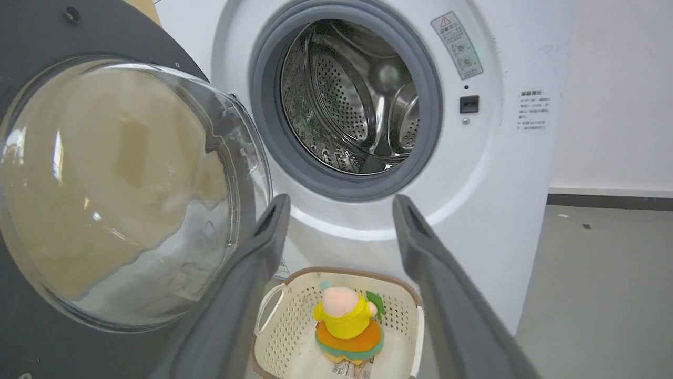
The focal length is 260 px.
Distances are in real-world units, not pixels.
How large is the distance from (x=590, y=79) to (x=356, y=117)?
24.41 inches

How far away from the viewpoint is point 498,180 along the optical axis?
1.154ft

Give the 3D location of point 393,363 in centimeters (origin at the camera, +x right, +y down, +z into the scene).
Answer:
(11.8, 36.1, 52.1)

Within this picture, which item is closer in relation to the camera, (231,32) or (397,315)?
(231,32)

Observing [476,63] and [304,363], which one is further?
[304,363]

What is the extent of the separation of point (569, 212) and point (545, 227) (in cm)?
11.2

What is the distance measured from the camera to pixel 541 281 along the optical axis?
603mm

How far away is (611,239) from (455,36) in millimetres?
762

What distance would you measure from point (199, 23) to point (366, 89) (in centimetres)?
46.5

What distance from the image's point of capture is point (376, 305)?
1.733 feet

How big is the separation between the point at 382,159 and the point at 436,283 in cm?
75.4

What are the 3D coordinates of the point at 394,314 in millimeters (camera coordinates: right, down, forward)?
(123, 264, 533)

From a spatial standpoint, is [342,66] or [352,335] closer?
[352,335]

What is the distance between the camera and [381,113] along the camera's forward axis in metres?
0.779

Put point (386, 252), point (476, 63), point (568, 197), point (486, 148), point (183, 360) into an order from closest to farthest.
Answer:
point (183, 360) < point (476, 63) < point (486, 148) < point (386, 252) < point (568, 197)

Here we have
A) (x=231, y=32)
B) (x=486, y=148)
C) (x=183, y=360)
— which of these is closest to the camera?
(x=183, y=360)

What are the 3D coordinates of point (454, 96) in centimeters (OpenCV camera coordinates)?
(15.7, -12.1, 33.8)

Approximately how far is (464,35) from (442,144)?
14.0cm

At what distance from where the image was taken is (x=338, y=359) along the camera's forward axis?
540 millimetres

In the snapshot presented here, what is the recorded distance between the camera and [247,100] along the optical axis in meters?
0.487

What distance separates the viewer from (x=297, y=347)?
22.85 inches

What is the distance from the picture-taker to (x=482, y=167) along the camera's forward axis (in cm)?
36.1

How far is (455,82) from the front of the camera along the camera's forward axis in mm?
329
